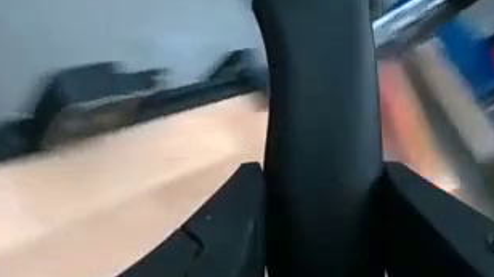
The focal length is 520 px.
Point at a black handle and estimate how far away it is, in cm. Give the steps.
Position in the image: (310, 5)
Endpoints: (264, 174), (380, 168)
Apparent span = sqrt((380 - 264)^2 + (174 - 168)^2) = 116 px
Actual span: about 2.1 cm
Distance = focal length * actual span / apparent span = 520 * 2.1 / 116 = 9.4 cm
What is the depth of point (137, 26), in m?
1.657
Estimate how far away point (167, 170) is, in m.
0.345
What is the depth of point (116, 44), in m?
1.565
